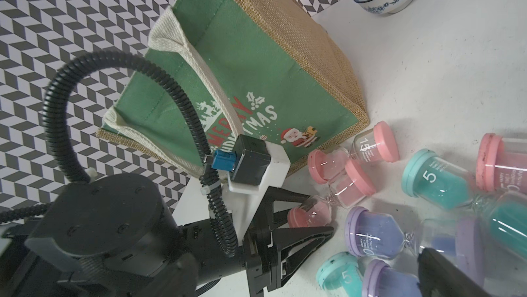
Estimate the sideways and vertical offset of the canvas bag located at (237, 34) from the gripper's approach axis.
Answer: left 55 millimetres, then up 79 millimetres
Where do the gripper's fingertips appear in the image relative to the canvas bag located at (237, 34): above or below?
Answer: below
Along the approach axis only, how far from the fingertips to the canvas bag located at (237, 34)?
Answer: 163 millimetres
